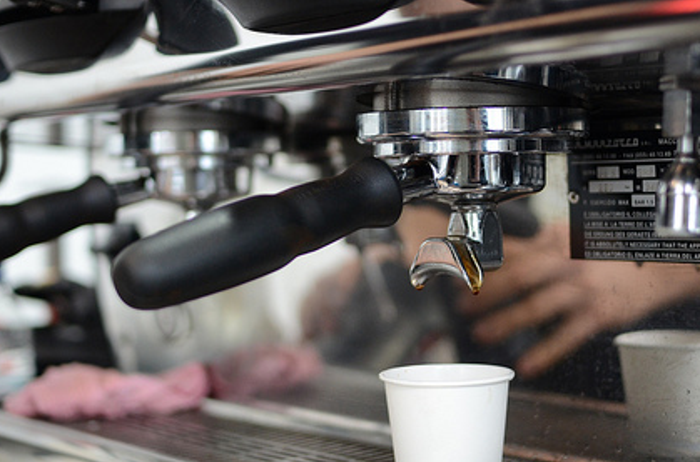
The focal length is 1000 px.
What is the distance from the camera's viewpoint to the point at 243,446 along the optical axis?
0.79 metres

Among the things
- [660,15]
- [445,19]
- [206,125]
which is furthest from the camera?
[206,125]

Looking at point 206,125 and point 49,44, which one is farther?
point 206,125

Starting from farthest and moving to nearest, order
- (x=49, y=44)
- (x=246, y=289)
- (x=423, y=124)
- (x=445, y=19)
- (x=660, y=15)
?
1. (x=246, y=289)
2. (x=49, y=44)
3. (x=423, y=124)
4. (x=445, y=19)
5. (x=660, y=15)

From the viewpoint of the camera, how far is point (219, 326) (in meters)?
0.99

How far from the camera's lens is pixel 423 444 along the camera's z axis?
1.90 ft

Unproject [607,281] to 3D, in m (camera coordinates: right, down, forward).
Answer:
(0.18, 0.03, 0.67)

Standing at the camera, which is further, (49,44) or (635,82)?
(49,44)

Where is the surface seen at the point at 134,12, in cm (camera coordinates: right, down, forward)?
(-13, -13, 61)

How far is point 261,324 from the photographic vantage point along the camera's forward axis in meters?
0.95

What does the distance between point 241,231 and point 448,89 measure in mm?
154

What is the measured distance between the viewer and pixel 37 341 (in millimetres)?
1037

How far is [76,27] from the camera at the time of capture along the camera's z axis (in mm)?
624

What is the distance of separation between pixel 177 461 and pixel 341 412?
0.18m

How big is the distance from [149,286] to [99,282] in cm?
73

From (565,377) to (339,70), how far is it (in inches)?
12.3

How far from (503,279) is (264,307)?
0.29m

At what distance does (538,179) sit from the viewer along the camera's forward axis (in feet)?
1.90

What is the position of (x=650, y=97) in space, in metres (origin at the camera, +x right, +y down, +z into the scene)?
(0.18, -0.08, 0.60)

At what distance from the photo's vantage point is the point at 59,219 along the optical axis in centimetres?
69

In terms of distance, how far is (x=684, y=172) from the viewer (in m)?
0.43

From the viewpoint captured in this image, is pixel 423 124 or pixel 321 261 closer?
pixel 423 124

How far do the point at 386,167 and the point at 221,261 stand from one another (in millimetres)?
110
